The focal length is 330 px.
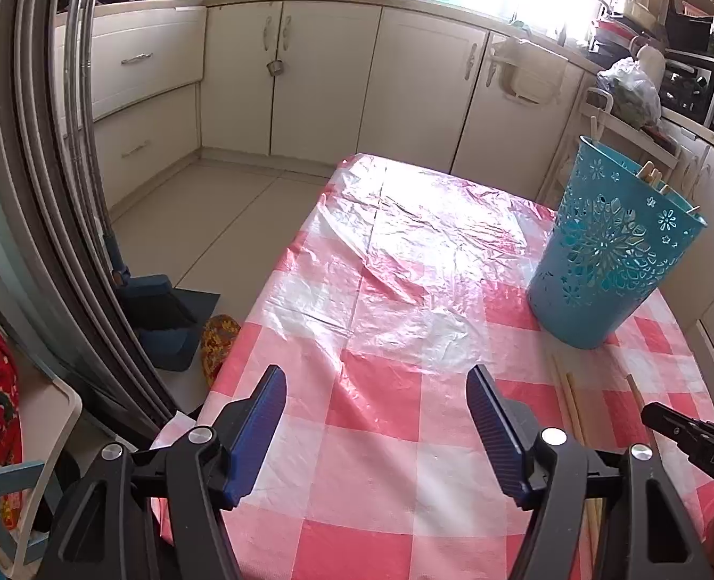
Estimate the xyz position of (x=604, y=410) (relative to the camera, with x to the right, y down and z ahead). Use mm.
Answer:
(200, 100, 197)

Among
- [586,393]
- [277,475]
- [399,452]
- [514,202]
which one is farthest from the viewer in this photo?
[514,202]

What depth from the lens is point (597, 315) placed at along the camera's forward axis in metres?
0.217

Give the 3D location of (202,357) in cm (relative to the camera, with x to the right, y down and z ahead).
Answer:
(-31.8, 13.8, 60.8)

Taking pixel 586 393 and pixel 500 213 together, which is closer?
pixel 586 393

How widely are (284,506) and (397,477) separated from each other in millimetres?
62

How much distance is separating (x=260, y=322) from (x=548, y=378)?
0.726ft

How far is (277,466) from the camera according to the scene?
151 millimetres

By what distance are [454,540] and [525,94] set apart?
3.678 feet

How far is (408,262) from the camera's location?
0.297 metres

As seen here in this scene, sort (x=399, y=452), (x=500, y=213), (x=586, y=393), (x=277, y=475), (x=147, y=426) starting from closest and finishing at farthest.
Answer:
(x=277, y=475) < (x=399, y=452) < (x=586, y=393) < (x=500, y=213) < (x=147, y=426)

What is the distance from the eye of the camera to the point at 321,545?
0.122 meters

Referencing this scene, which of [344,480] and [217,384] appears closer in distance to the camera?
[344,480]

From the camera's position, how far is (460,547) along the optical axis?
0.412ft

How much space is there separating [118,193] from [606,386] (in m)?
1.361

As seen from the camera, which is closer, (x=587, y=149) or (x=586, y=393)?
(x=587, y=149)

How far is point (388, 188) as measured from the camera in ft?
1.297

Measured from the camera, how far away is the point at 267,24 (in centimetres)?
89.1

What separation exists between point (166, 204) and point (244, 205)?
0.326 m

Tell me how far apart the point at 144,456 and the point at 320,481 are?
0.103 meters

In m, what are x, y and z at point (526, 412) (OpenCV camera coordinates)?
(0.051, 0.037, 0.085)

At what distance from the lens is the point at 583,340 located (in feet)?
0.783

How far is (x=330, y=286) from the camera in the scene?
25.9 centimetres
